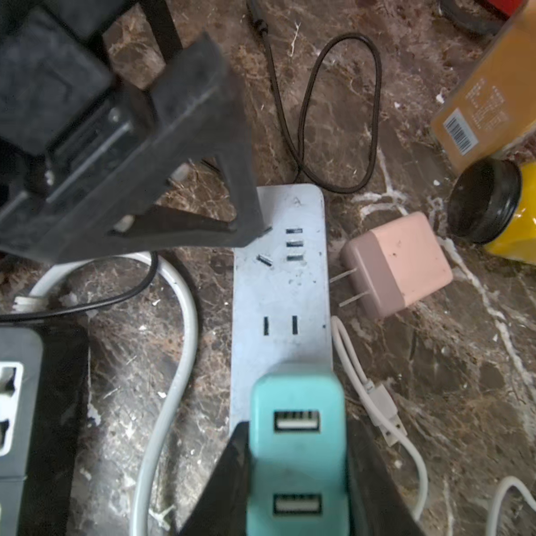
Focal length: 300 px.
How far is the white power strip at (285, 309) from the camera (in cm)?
13.6
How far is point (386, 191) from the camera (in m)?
0.188
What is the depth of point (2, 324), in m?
0.135
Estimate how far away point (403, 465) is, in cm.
16.3
